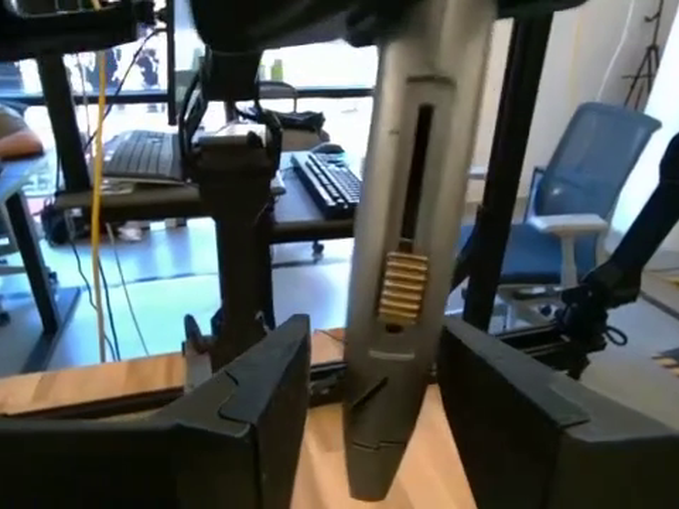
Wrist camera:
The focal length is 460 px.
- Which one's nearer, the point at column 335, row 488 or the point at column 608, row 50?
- the point at column 335, row 488
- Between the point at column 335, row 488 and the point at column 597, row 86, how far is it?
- about 3.49 m
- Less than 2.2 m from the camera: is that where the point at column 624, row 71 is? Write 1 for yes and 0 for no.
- 0
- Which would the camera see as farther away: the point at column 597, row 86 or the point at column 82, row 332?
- the point at column 597, row 86
